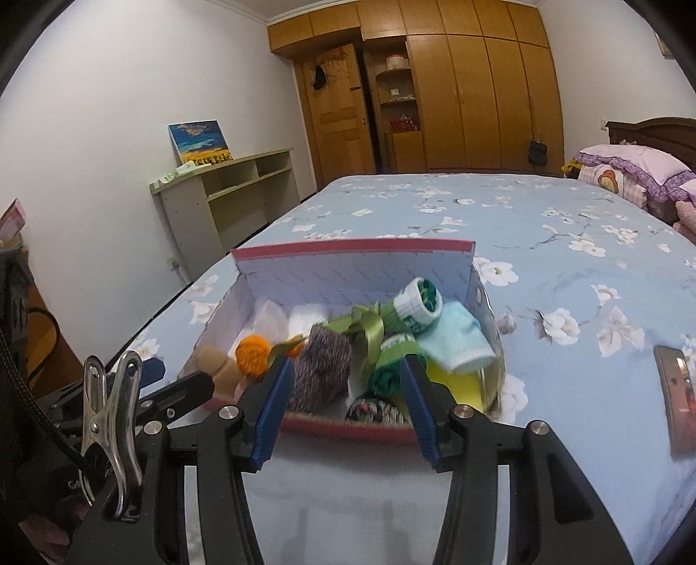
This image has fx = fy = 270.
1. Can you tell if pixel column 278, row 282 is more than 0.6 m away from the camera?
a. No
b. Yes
a
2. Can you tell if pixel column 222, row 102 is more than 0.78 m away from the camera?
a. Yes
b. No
a
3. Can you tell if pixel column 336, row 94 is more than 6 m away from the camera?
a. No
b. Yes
a
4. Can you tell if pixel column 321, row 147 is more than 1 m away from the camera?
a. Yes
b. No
a
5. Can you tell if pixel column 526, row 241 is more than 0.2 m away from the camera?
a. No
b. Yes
b
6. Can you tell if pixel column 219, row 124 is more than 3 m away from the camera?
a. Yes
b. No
b
